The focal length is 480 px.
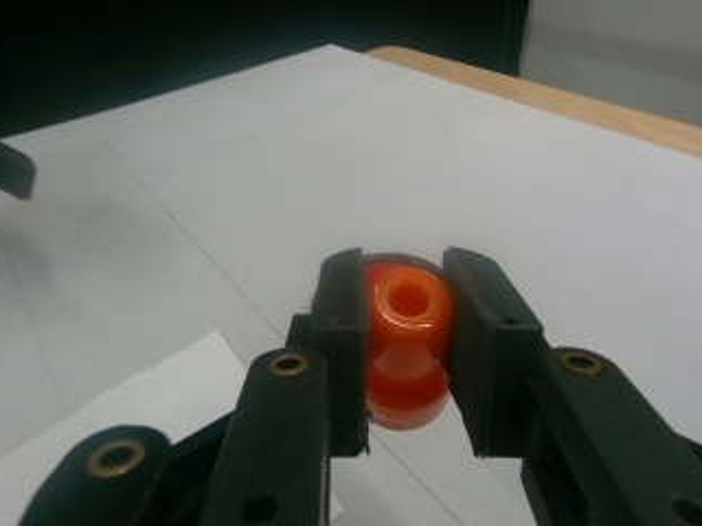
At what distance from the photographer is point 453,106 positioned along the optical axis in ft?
1.354

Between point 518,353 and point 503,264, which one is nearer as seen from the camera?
point 518,353

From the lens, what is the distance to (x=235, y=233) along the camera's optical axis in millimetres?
292

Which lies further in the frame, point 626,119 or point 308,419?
point 626,119

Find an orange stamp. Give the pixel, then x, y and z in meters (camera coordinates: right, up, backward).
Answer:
(404, 340), at (0.010, -0.015, -0.089)

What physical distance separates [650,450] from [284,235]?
0.812 ft

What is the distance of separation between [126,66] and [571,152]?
480mm

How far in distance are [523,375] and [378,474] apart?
0.374ft

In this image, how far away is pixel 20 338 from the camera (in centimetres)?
23.6

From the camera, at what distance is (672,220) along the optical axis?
267 mm

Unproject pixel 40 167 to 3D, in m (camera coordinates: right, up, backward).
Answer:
(-0.245, 0.076, -0.380)

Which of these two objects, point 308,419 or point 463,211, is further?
point 463,211

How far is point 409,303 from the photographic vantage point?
0.094 meters

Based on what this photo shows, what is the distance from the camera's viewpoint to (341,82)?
478 mm

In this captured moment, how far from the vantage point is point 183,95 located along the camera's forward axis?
47.9 cm

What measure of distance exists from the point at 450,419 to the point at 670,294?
12.9 centimetres

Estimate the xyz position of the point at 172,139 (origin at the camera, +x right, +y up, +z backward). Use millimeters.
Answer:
(-150, 104, -404)

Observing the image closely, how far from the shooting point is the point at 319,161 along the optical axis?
354mm
